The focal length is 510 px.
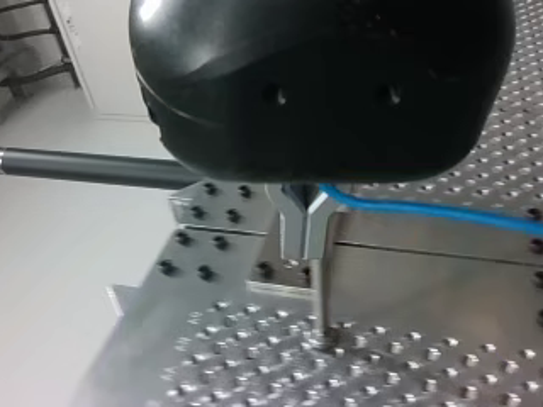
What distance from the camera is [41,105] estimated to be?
7.125ft

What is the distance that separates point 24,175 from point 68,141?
1.474 m

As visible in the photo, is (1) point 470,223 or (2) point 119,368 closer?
(2) point 119,368

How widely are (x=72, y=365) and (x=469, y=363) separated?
1137 millimetres

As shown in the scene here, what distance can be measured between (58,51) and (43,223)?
88.3cm

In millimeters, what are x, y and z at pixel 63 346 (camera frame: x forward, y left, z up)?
(1258, 511, -353)

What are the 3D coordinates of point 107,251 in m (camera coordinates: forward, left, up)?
(1.491, 0.476, -0.141)

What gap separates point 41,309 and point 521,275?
130.7 cm

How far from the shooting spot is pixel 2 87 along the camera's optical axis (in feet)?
7.026

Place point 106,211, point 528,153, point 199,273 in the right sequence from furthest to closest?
point 106,211 → point 528,153 → point 199,273

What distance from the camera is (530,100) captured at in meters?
0.481

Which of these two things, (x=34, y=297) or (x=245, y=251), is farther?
(x=34, y=297)

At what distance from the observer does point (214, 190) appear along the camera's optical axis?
0.428 m

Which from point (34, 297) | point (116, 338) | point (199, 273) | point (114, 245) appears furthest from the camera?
point (114, 245)

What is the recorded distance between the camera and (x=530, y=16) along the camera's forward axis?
61.9cm

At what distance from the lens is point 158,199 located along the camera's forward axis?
1.639 m

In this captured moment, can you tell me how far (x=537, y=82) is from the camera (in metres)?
0.505

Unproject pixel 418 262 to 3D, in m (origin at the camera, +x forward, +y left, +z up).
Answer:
(0.345, -0.098, -0.039)

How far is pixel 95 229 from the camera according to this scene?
157.0 cm

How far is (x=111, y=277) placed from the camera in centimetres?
141.3

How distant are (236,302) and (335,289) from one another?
0.212 ft

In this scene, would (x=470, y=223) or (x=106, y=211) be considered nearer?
(x=470, y=223)

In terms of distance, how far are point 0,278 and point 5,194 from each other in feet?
1.352
